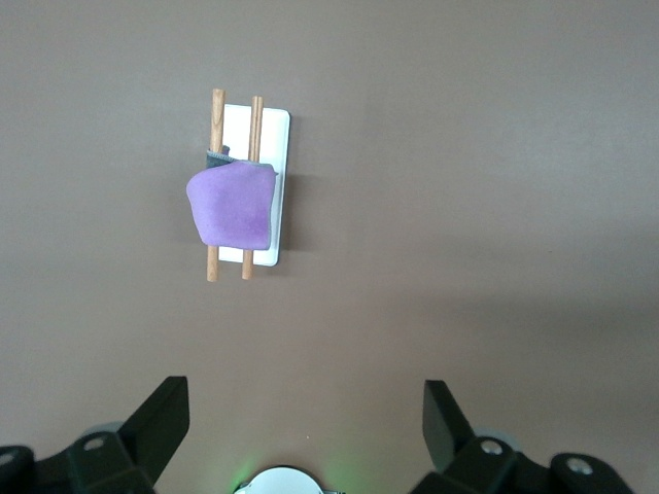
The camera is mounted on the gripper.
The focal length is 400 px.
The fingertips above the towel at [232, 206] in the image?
No

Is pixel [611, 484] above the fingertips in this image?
No

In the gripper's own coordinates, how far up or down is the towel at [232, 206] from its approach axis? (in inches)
up 3.5

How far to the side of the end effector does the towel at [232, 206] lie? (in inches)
left 4.6

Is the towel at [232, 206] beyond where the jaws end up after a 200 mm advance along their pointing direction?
Yes

